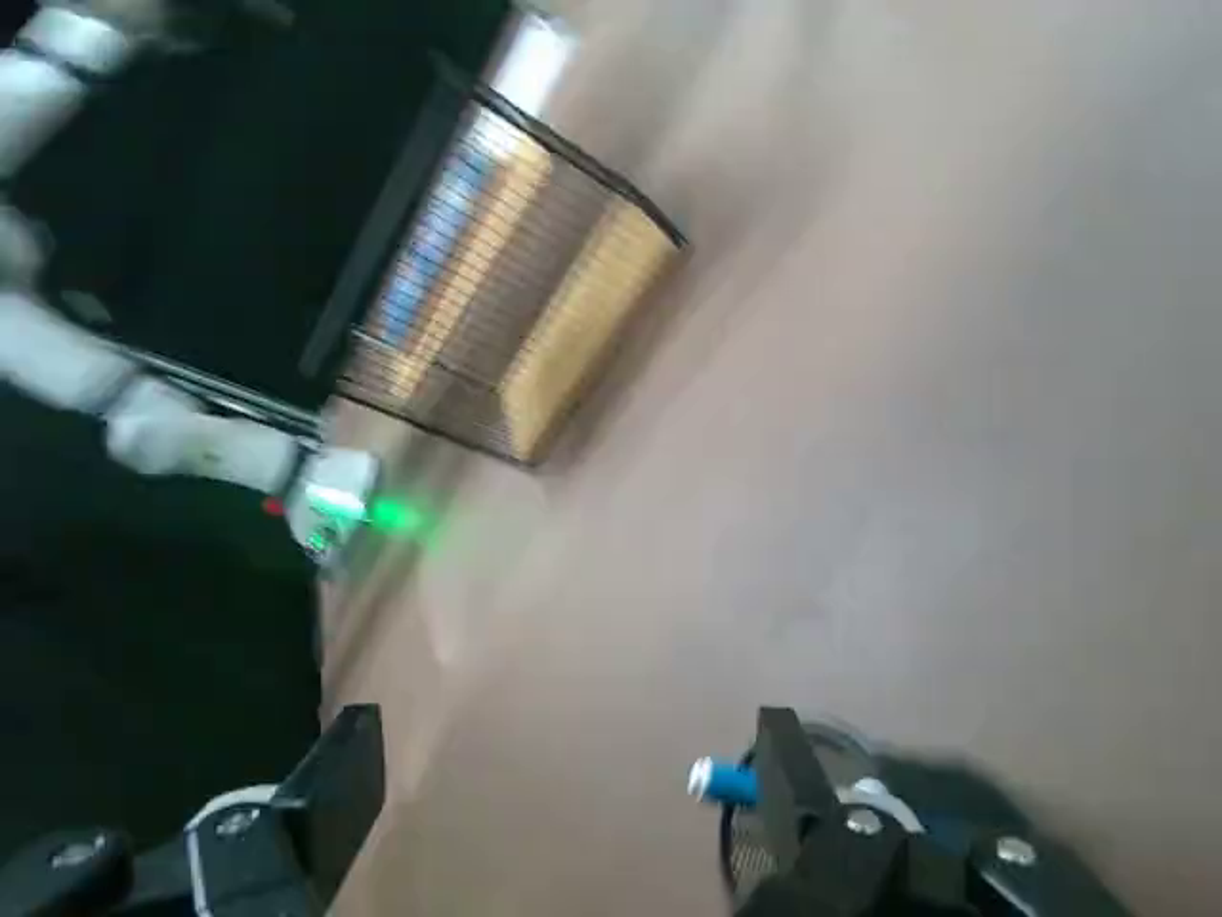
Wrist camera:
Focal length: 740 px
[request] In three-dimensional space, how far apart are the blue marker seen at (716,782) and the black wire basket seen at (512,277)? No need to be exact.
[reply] Approximately 55cm.
